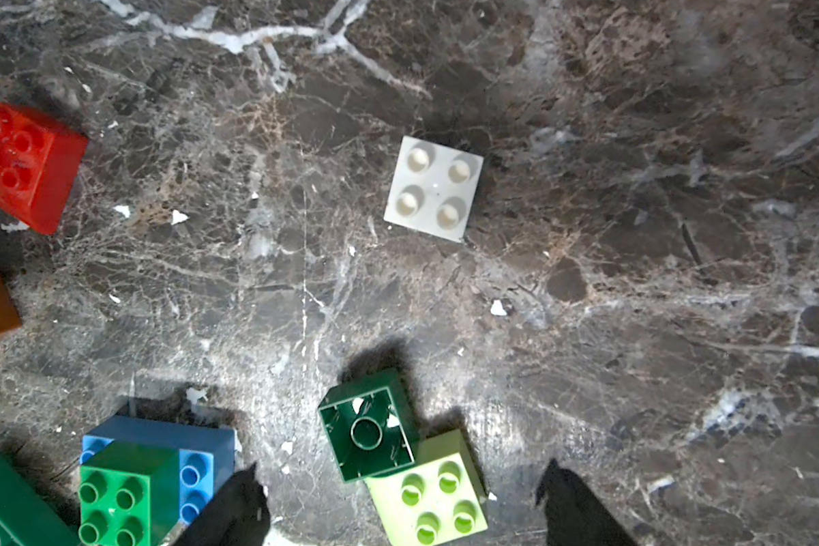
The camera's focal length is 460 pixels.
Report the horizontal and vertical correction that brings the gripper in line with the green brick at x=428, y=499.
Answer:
right: 1.2 cm / down: 8.9 cm
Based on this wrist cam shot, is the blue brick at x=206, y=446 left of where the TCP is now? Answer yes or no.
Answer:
yes
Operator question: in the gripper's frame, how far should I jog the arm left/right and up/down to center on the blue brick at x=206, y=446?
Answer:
left: 8.7 cm / down: 8.6 cm
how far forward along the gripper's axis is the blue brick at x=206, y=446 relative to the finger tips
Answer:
8.0 cm
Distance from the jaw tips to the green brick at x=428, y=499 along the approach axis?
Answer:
5.8 cm
